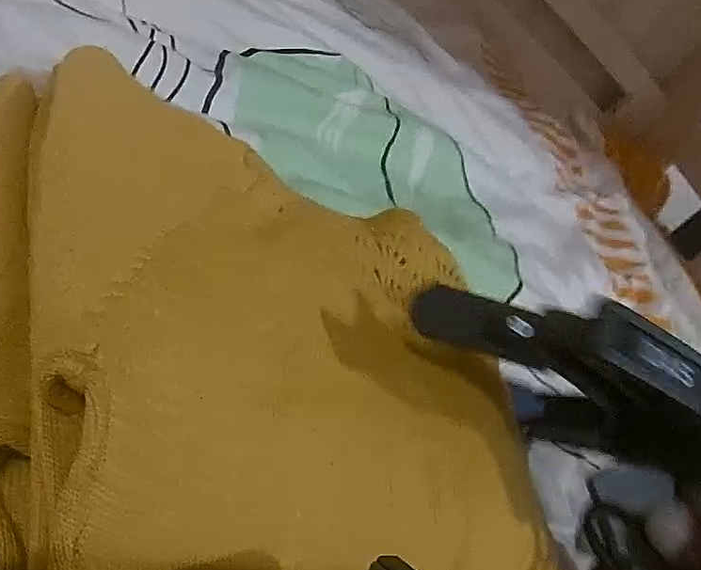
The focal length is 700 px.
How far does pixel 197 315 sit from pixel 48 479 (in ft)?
0.240

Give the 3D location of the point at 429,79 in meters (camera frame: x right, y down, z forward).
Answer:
(0.080, -0.194, 0.640)

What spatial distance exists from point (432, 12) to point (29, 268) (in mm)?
922

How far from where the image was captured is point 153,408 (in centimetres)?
16.2

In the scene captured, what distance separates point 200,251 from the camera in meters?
0.213

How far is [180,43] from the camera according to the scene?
0.362m

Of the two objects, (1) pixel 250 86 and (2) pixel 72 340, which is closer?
(2) pixel 72 340

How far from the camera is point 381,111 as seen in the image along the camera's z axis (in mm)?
478

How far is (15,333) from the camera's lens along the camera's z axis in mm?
155

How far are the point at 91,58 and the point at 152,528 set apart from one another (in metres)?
0.171

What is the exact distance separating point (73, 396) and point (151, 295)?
4.4 cm

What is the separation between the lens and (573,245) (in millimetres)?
691

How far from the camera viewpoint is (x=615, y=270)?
0.786m

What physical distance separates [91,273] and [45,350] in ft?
0.103

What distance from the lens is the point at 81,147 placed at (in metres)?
0.205

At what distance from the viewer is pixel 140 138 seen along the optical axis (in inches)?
8.79

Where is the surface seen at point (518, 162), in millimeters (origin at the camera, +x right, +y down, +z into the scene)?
(189, -138, 755)

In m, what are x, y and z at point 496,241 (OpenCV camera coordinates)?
(0.104, -0.033, 0.491)

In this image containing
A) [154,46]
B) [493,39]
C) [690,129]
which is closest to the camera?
[154,46]

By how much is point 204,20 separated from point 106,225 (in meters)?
0.258

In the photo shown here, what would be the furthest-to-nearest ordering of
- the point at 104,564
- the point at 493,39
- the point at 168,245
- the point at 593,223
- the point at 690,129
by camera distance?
the point at 690,129, the point at 493,39, the point at 593,223, the point at 168,245, the point at 104,564

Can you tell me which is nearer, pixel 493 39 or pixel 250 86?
pixel 250 86

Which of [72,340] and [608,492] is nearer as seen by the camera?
[72,340]
